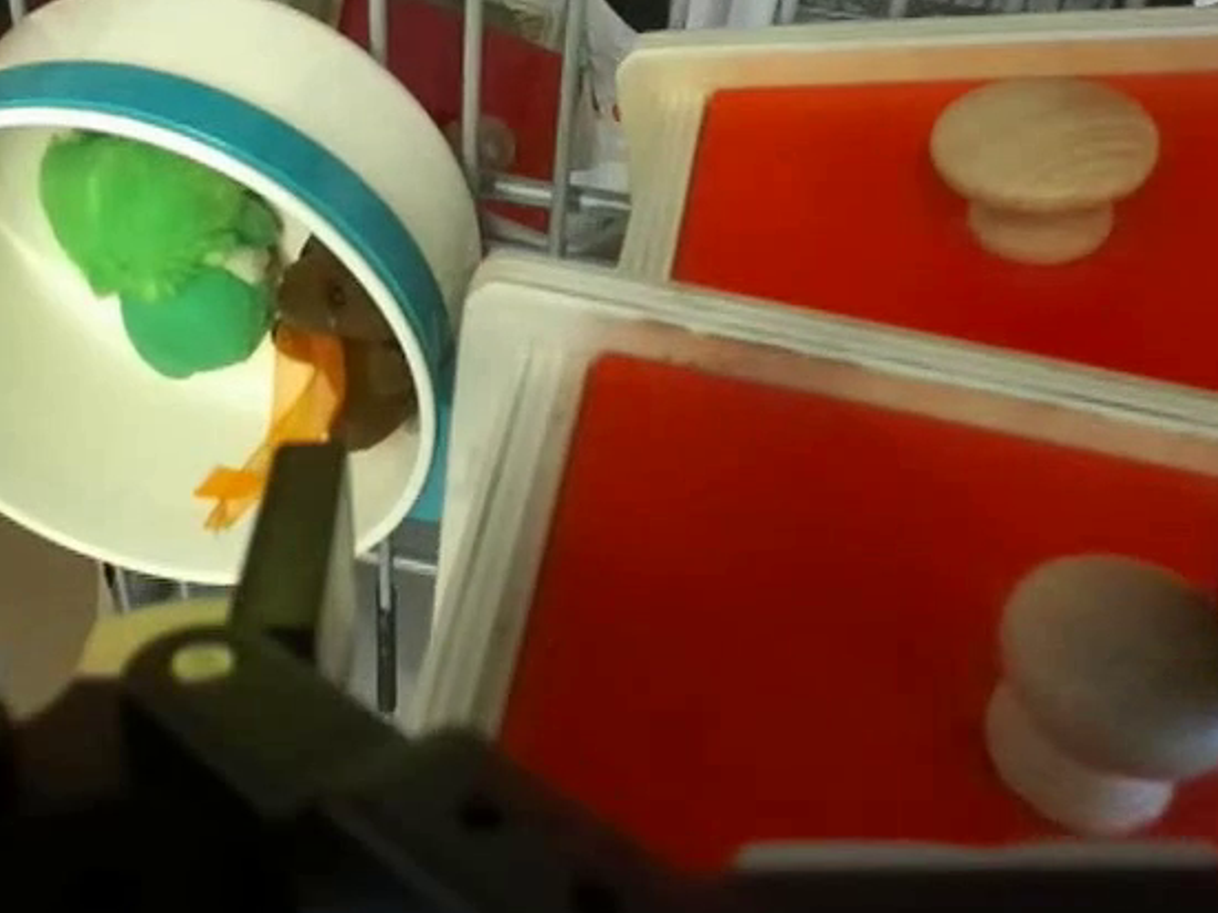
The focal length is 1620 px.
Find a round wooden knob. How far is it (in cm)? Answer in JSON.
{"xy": [1044, 142], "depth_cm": 25.4}
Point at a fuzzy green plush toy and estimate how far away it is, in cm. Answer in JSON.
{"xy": [169, 231], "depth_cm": 33.7}
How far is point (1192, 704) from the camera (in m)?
0.152
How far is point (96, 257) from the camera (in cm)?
34.3
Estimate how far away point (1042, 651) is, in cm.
15.7
